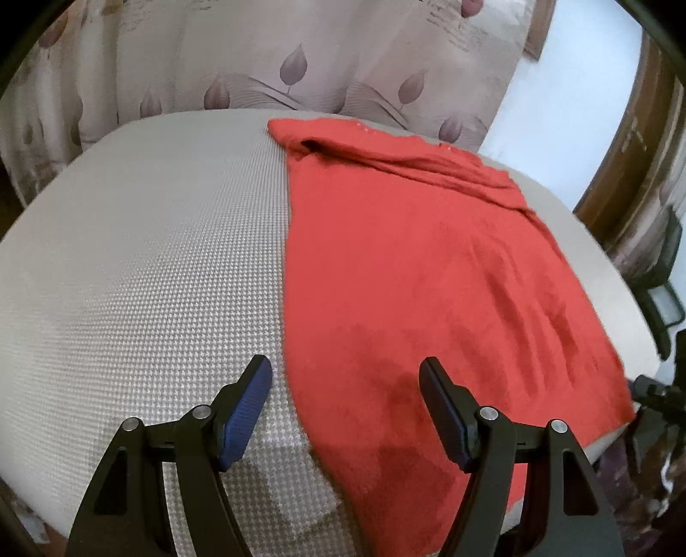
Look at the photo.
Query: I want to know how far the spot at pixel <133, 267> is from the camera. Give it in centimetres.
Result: The spot at pixel <133, 267> sits about 14.2 cm away.
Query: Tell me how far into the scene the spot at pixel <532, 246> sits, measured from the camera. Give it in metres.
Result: Close to 0.274 m.
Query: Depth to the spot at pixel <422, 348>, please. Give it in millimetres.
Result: Around 151 mm.
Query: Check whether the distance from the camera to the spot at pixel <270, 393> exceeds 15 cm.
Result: no
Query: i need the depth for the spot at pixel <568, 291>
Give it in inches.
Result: 9.2 in or so.
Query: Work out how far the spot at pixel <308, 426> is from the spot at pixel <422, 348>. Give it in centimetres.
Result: They're about 8.0 cm apart.
